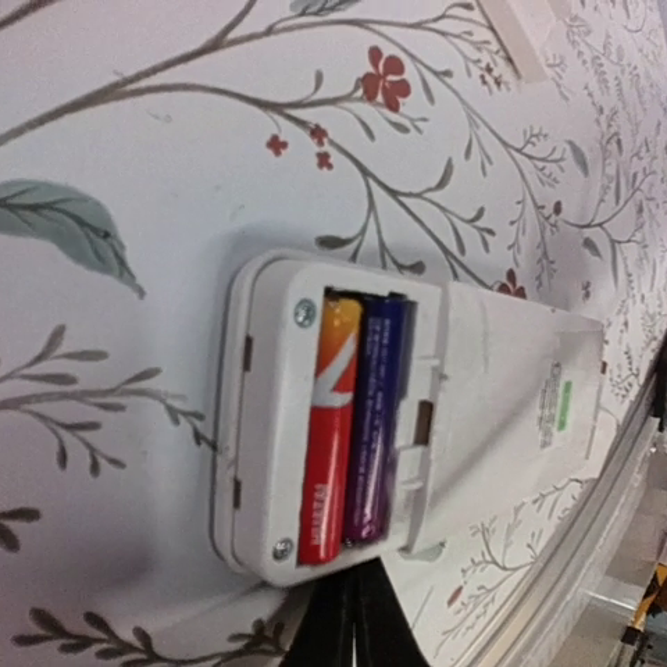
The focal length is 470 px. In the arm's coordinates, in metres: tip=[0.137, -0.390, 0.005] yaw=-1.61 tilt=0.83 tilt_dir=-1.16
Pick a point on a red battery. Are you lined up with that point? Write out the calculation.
Red battery: pixel (320, 548)
Going straight down, the gripper lands at: (344, 562)
Gap right in the image ≈ -0.019 m
Gap up in the image ≈ 0.019 m
Image right, in the arm's axes = (cos(yaw), sin(yaw)) = (cos(-1.61), sin(-1.61)) = (-0.039, -0.999)
Image up, in the arm's axes = (-sin(yaw), cos(yaw)) = (0.999, -0.039)
Move = gap right × image right + gap up × image up = -0.019 × (-0.039, -0.999) + 0.019 × (0.999, -0.039) = (0.020, 0.018) m
Goal = tip + move = (0.137, -0.390) + (0.020, 0.018) = (0.157, -0.372) m
Length of the move = √(0.020² + 0.018²) = 0.027 m
Lined up (within 0.02 m)? 0.027 ≥ 0.02, so no
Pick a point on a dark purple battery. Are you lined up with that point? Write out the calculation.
Dark purple battery: pixel (385, 320)
Going straight down, the gripper lands at: (344, 562)
Gap right in the image ≈ -0.003 m
Gap up in the image ≈ 0.054 m
Image right, in the arm's axes = (cos(yaw), sin(yaw)) = (cos(-1.61), sin(-1.61)) = (-0.039, -0.999)
Image up, in the arm's axes = (-sin(yaw), cos(yaw)) = (0.999, -0.039)
Move = gap right × image right + gap up × image up = -0.003 × (-0.039, -0.999) + 0.054 × (0.999, -0.039) = (0.054, 0.001) m
Goal = tip + move = (0.137, -0.390) + (0.054, 0.001) = (0.191, -0.389) m
Length of the move = √(0.054² + 0.001²) = 0.054 m
Lined up (within 0.02 m)? 0.054 ≥ 0.02, so no
